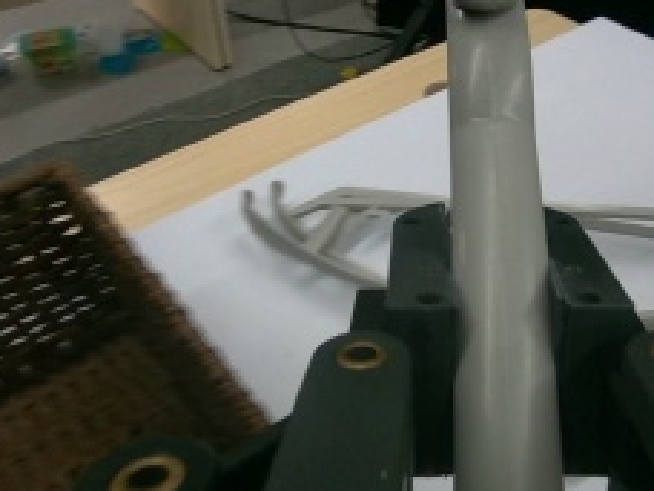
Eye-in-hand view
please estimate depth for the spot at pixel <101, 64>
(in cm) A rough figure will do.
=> about 196 cm
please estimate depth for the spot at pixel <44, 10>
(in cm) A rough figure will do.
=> about 224 cm
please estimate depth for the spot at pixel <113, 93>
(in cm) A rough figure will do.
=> about 186 cm
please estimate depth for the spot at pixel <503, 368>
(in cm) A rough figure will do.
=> about 8 cm
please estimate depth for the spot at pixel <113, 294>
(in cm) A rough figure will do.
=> about 41 cm
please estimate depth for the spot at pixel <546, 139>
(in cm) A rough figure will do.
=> about 53 cm
